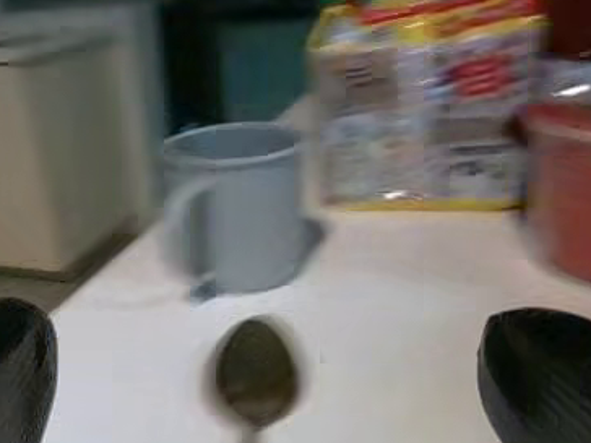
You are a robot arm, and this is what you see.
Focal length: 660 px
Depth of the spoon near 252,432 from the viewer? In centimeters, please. about 25.2 cm
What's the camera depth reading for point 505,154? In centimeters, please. about 44.3 cm
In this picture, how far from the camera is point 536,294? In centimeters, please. about 35.0 cm
